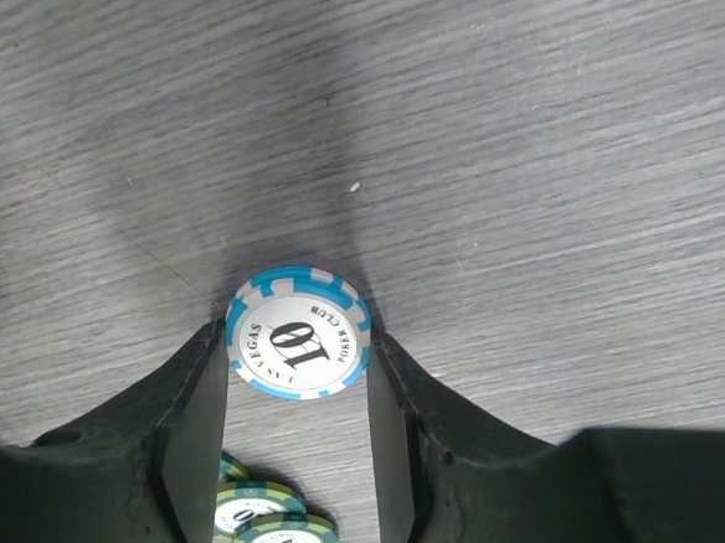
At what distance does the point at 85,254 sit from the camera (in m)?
0.133

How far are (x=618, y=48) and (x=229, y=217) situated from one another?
3.61 inches

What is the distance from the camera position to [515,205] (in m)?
0.132

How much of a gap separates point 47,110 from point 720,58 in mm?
143

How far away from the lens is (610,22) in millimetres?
112

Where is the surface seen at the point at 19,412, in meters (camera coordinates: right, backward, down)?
(-0.111, -0.162, 0.046)

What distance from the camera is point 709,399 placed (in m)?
0.170

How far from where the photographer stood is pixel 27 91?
11.1 cm

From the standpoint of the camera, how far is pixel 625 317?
0.152m

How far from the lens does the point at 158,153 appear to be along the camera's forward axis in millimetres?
120

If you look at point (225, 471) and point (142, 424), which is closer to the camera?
point (142, 424)

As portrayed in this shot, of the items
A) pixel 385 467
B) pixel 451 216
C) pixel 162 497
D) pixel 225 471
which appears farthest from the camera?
pixel 225 471

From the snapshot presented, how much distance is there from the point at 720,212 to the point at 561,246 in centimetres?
3.7

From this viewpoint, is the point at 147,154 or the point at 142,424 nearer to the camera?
the point at 142,424

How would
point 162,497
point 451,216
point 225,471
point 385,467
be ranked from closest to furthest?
point 162,497, point 385,467, point 451,216, point 225,471

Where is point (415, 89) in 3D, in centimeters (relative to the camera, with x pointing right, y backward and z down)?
(1.1, -11.7, -3.9)

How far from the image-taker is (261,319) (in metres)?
0.138

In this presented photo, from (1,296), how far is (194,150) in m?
0.073

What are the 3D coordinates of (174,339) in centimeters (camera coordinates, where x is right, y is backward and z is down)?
(-5.4, -14.9, 1.9)

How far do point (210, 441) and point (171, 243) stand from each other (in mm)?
53

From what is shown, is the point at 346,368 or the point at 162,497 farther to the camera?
the point at 346,368

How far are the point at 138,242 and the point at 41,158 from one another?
2.9 centimetres

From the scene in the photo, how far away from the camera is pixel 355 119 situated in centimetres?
11.9
